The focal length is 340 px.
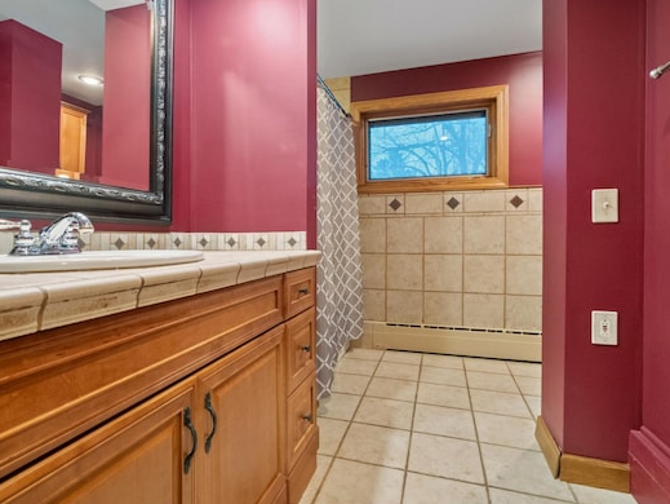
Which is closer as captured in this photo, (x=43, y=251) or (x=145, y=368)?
(x=145, y=368)

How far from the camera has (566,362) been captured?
130cm

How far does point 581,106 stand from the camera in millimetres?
1214

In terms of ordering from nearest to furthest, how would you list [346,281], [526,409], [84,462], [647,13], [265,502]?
[84,462] → [265,502] → [647,13] → [526,409] → [346,281]

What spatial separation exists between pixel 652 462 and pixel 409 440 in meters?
0.80

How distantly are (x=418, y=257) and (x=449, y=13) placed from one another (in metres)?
1.59

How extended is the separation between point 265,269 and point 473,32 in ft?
7.26

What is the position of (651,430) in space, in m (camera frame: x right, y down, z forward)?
(1.03, 0.58, 1.20)

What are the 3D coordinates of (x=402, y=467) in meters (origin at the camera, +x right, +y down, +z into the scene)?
(0.25, 0.82, 1.38)

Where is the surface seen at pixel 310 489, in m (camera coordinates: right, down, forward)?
(-0.09, 0.83, 1.26)

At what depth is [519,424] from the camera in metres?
1.70

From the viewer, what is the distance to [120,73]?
1.18 metres

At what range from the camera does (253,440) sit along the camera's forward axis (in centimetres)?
89

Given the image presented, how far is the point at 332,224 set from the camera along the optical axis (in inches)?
76.1

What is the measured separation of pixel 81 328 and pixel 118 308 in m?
0.05

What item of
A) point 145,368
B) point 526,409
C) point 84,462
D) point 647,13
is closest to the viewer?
point 84,462

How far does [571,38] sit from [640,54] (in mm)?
225

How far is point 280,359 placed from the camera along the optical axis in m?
1.03

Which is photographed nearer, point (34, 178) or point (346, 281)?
point (34, 178)

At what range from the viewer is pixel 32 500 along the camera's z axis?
403 mm

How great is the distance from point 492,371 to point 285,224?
1.77 meters

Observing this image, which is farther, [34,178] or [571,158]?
[571,158]

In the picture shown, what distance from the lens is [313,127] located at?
4.64ft
